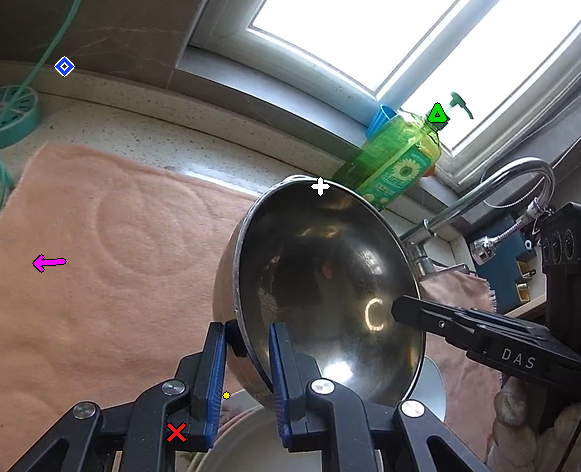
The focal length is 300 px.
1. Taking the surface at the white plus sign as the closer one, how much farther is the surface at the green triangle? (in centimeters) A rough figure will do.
19 cm.
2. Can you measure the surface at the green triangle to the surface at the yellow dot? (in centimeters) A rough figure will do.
44 cm.
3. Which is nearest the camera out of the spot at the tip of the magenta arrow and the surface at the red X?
The surface at the red X.
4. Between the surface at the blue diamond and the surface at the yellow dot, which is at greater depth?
The surface at the blue diamond.
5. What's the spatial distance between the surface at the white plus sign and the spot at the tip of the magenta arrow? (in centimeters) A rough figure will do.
24 cm.
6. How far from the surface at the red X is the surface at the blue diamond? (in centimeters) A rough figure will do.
49 cm.
